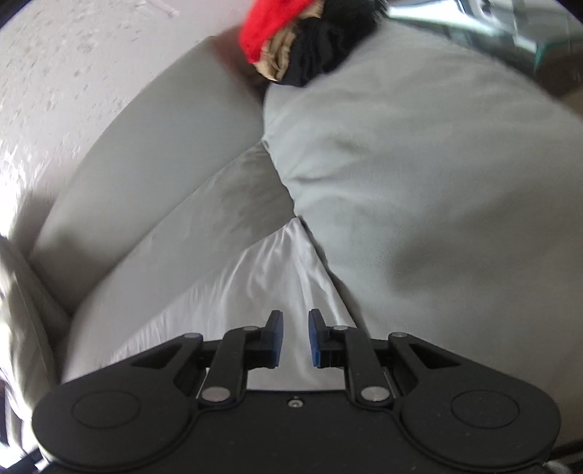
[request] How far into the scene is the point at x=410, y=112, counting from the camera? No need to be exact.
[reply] Close to 0.19 meters.
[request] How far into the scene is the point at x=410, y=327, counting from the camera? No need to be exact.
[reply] Close to 0.15 meters.
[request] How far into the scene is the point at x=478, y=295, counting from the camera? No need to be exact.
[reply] Close to 0.12 meters.
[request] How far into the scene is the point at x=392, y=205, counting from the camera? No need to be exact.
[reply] Close to 0.18 meters.
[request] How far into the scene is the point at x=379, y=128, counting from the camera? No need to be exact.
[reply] Close to 0.22 meters.
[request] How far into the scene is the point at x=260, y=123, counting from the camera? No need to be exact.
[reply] Close to 0.47 meters.
